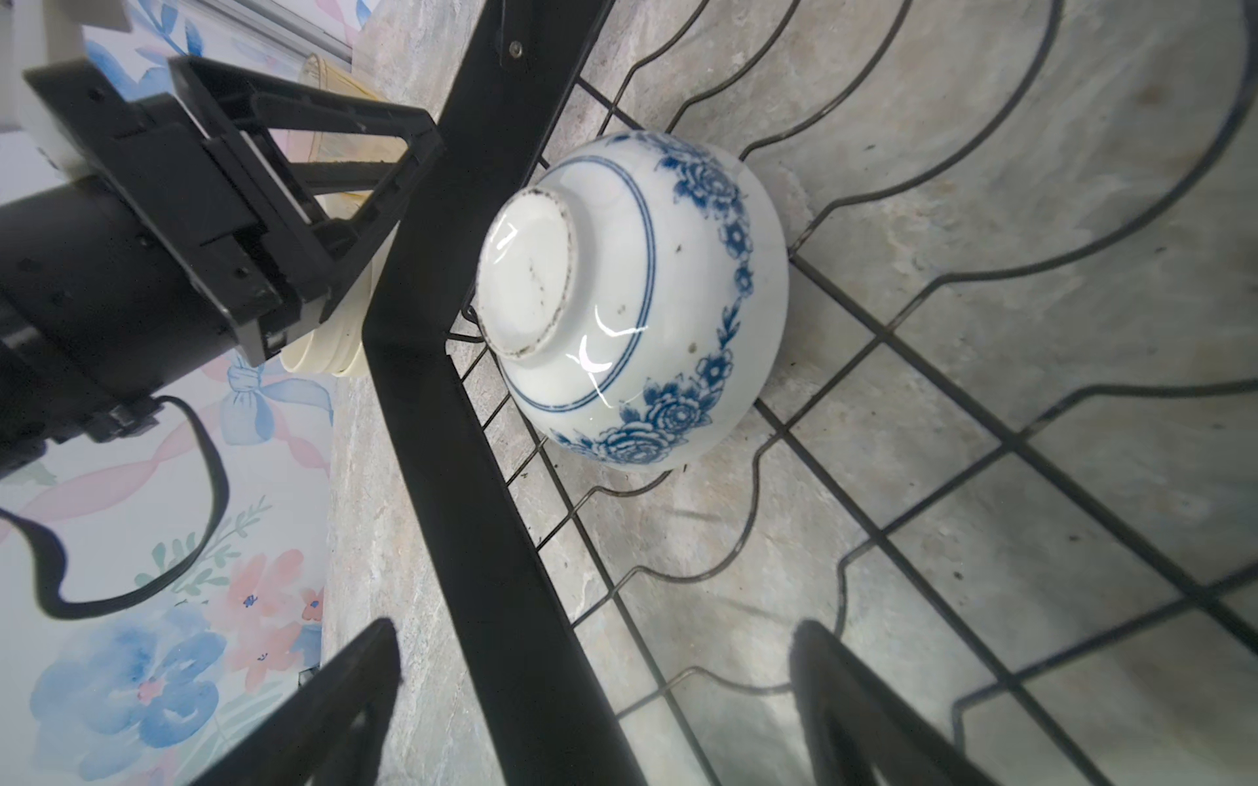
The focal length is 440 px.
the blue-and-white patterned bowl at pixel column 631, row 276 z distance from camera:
11.2 cm
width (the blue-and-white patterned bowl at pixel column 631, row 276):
9.2 cm
